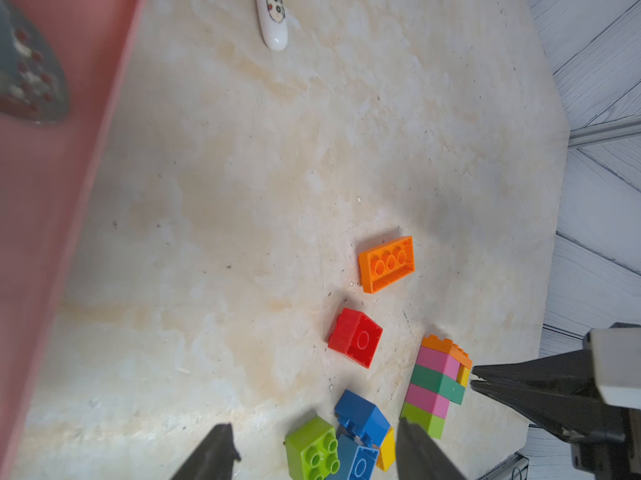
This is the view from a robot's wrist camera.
In this image, the orange top brick near column 386, row 262 sits on the gripper's right.
In the wrist camera image, pointing straight at the lime square plastic brick near column 312, row 444 requires the gripper to move down.
The approach depth from the fingertips to the orange top brick near column 386, row 262 is about 6.2 inches.
